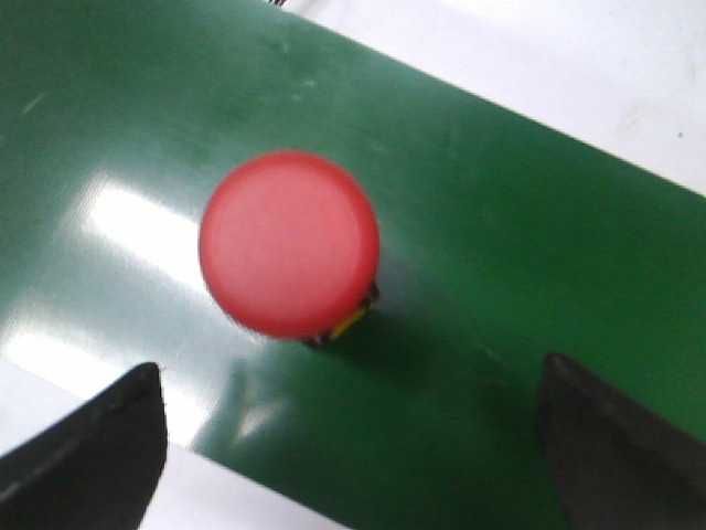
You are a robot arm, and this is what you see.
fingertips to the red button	1.2 centimetres left, 4.3 centimetres up and 1.8 centimetres back
